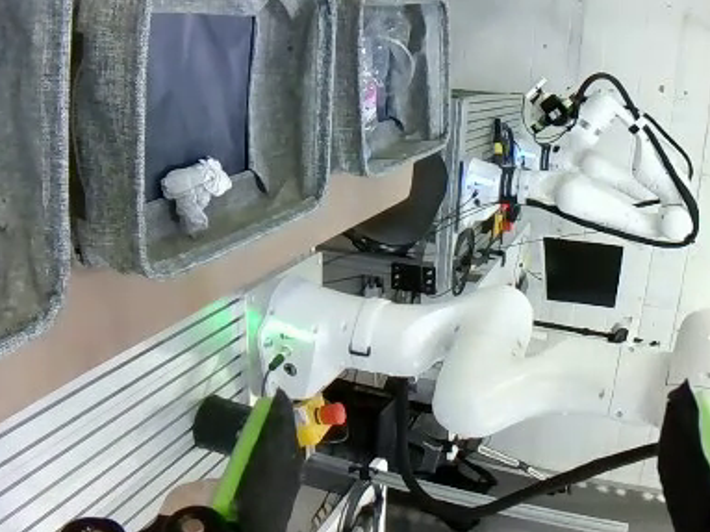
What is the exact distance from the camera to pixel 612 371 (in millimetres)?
866

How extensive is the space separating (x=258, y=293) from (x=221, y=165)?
462 mm

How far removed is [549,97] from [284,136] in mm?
1316

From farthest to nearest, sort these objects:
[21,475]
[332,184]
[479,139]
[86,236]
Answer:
[479,139]
[332,184]
[21,475]
[86,236]

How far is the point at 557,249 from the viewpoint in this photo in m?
2.845

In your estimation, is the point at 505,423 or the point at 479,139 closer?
the point at 505,423

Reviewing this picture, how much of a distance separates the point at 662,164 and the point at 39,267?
1.874 metres

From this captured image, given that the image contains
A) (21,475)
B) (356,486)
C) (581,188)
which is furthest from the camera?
(581,188)

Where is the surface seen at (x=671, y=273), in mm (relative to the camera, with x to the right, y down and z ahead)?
(1716, 53, 3377)

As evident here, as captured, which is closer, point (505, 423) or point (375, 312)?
point (505, 423)

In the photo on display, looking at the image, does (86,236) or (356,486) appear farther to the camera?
(356,486)

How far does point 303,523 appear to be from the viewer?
1.162m

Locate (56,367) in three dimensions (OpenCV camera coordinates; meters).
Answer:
(-0.232, 0.080, 0.483)

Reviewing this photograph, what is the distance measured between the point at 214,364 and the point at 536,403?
1.495 feet

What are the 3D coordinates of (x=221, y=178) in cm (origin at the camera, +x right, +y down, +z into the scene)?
(-11.8, -7.5, 57.8)

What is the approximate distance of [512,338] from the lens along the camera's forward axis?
93.6cm

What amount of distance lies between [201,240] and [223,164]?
0.350ft

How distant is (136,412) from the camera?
795mm

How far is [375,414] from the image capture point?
107.47 inches

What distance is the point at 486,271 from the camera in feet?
7.749

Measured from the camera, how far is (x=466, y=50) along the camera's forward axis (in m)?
3.515

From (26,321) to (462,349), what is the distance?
0.657 metres

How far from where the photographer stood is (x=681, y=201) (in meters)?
1.822
